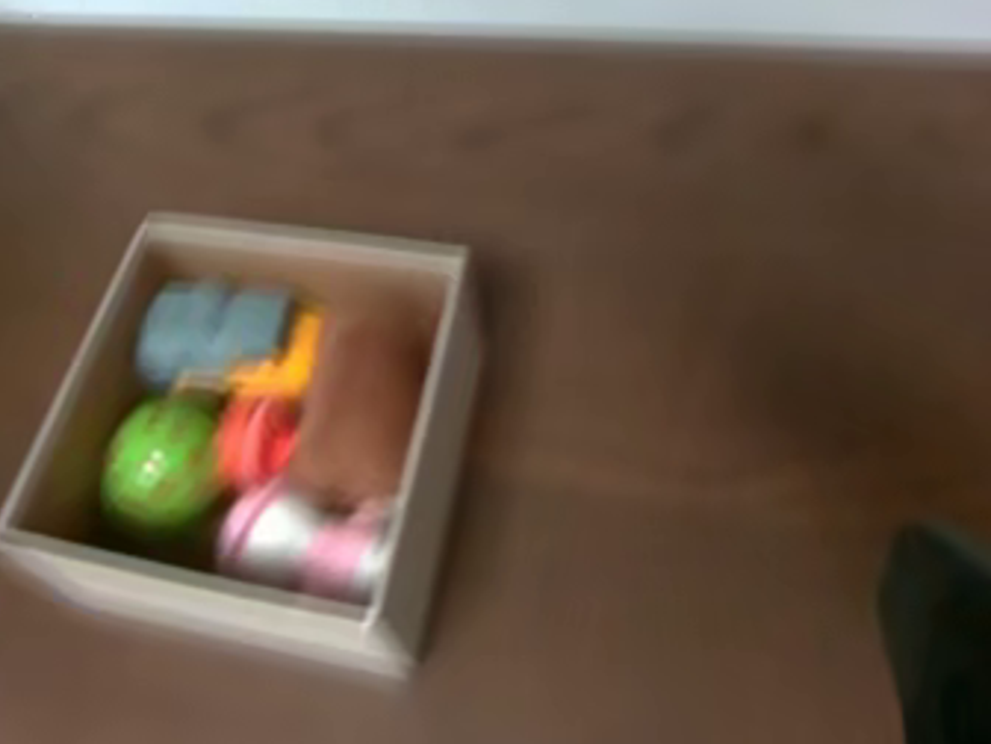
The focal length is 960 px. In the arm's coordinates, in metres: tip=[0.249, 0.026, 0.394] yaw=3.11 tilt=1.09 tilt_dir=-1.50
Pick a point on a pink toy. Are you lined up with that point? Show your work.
Pink toy: pixel (290, 547)
Where the gripper would land if lowered vertically: below the picture
Error right in the picture ~ -0.136 m
Error up in the picture ~ 0.134 m
Picture right, in the arm's axes = (cos(yaw), sin(yaw)) = (cos(3.11), sin(3.11)) = (-1.000, 0.032)
Picture up, in the arm's axes = (-sin(yaw), cos(yaw)) = (-0.032, -1.000)
Move = error right * picture right + error up * picture up = -0.136 * (-1.000, 0.032) + 0.134 * (-0.032, -1.000) = (0.132, -0.138) m
New position = tip + move = (0.249, 0.026) + (0.132, -0.138) = (0.381, -0.112) m
Distance to move = sqrt(0.132**2 + (-0.138)**2) = 0.191 m
Lined up (within 0.02 m)? 0.191 >= 0.02, so no
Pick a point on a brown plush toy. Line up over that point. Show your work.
Brown plush toy: pixel (376, 343)
Where the gripper would land if lowered vertically: below the picture
Error right in the picture ~ -0.086 m
Error up in the picture ~ 0.221 m
Picture right, in the arm's axes = (cos(yaw), sin(yaw)) = (cos(3.11), sin(3.11)) = (-1.000, 0.032)
Picture up, in the arm's axes = (-sin(yaw), cos(yaw)) = (-0.032, -1.000)
Move = error right * picture right + error up * picture up = -0.086 * (-1.000, 0.032) + 0.221 * (-0.032, -1.000) = (0.079, -0.224) m
New position = tip + move = (0.249, 0.026) + (0.079, -0.224) = (0.328, -0.198) m
Distance to move = sqrt(0.079**2 + (-0.224)**2) = 0.238 m
Lined up before moving (within 0.02 m)? 0.238 >= 0.02, so no
